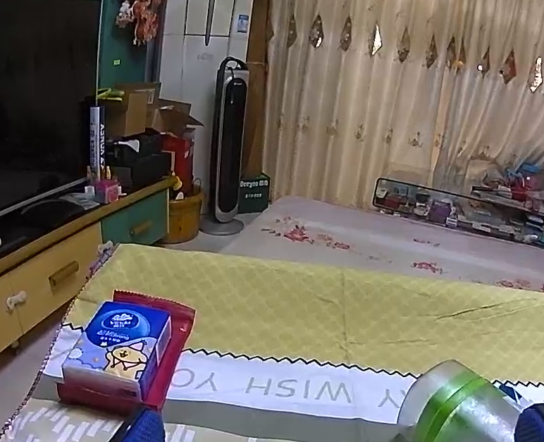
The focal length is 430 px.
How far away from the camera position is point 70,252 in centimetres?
152.2

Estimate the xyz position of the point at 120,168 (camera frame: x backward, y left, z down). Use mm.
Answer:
(-1896, 692, -253)

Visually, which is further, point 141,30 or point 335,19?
point 335,19

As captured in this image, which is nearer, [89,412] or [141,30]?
[89,412]

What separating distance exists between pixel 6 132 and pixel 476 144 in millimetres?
2623

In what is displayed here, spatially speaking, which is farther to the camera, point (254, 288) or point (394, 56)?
point (394, 56)

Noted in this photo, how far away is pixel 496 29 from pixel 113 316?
281.9cm

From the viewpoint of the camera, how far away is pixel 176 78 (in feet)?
7.837

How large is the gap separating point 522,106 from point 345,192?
131.9cm

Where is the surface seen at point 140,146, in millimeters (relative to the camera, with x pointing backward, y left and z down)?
(-1985, 627, -367)

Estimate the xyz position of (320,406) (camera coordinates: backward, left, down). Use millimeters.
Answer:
(-249, -28, 114)

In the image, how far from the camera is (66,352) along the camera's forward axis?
276 millimetres

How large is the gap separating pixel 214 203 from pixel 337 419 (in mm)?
2286

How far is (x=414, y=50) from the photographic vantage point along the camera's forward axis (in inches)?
99.46

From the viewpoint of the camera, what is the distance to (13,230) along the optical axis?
1.383m

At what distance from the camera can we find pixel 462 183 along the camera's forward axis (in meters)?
2.612

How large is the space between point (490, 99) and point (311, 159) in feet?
4.108

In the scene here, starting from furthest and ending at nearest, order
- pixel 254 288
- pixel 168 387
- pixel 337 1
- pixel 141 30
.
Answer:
1. pixel 337 1
2. pixel 141 30
3. pixel 254 288
4. pixel 168 387

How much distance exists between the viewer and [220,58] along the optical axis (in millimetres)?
2414

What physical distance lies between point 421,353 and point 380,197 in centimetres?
226.5

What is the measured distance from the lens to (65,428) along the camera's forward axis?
0.212 m

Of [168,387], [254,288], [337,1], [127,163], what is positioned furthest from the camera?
[337,1]

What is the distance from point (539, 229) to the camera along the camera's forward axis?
219.0 centimetres
